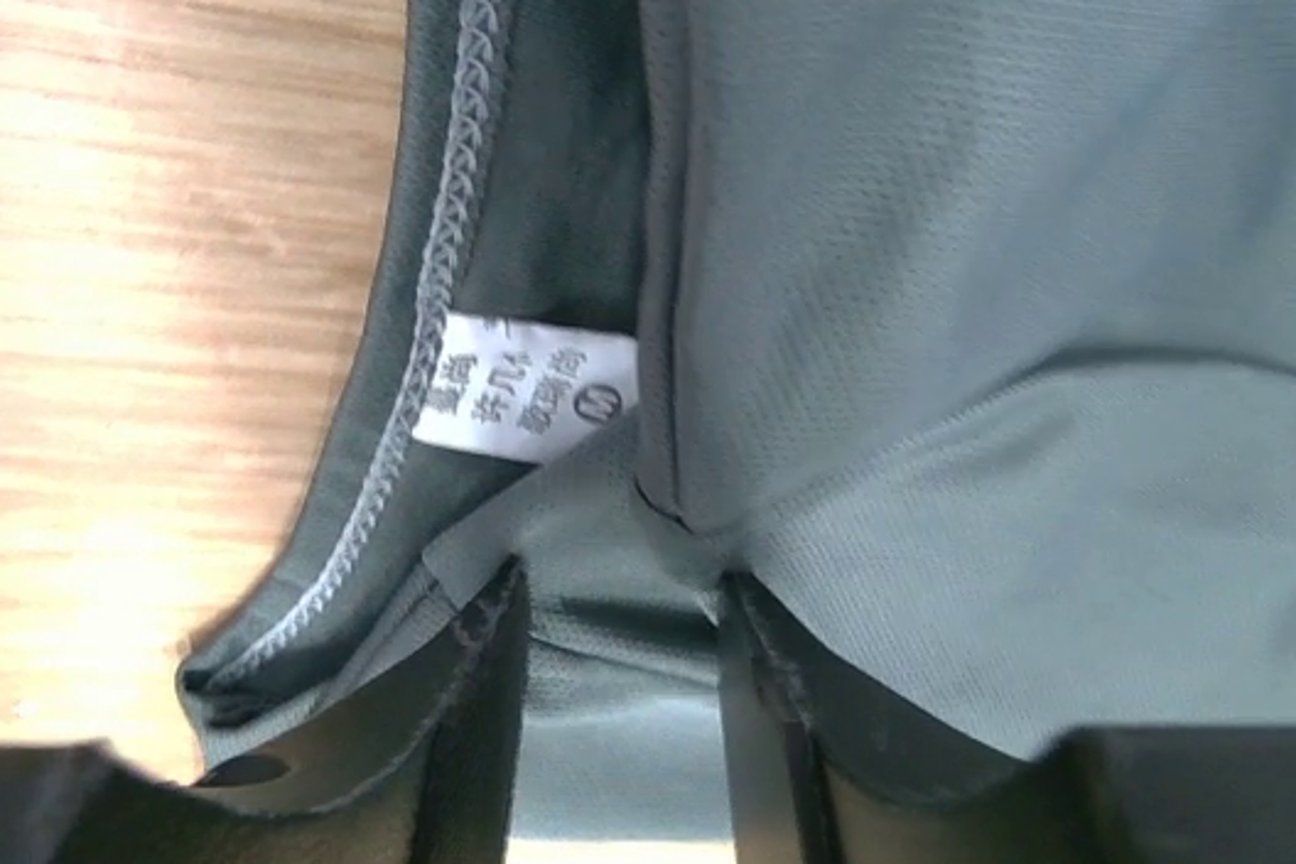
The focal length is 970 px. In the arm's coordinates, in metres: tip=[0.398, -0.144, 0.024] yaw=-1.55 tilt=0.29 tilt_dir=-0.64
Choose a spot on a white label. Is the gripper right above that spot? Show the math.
White label: pixel (519, 391)
Going straight down, the gripper lands at: (626, 578)
Error right in the image ~ -0.013 m
Error up in the image ~ 0.034 m
Image right, in the arm's axes = (cos(yaw), sin(yaw)) = (cos(-1.55), sin(-1.55)) = (0.021, -1.000)
Image up, in the arm's axes = (-sin(yaw), cos(yaw)) = (1.000, 0.021)
Move = error right * image right + error up * image up = -0.013 * (0.021, -1.000) + 0.034 * (1.000, 0.021) = (0.034, 0.014) m
Goal = tip + move = (0.398, -0.144) + (0.034, 0.014) = (0.432, -0.130) m
Distance to move = sqrt(0.034**2 + 0.014**2) = 0.037 m
Lined up (within 0.02 m)? 0.037 >= 0.02, so no
